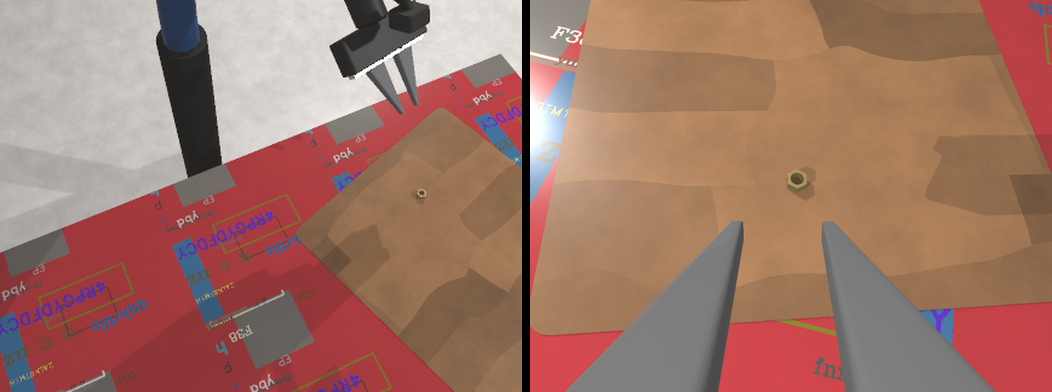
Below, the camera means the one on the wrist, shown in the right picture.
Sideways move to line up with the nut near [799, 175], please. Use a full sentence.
The off-center distance of the nut near [799, 175] from the gripper centerline is 1.1 centimeters to the right.

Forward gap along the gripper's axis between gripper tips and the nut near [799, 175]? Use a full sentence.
In the pointing direction, the distance still to close between the jaws and the nut near [799, 175] is 14.1 centimeters.

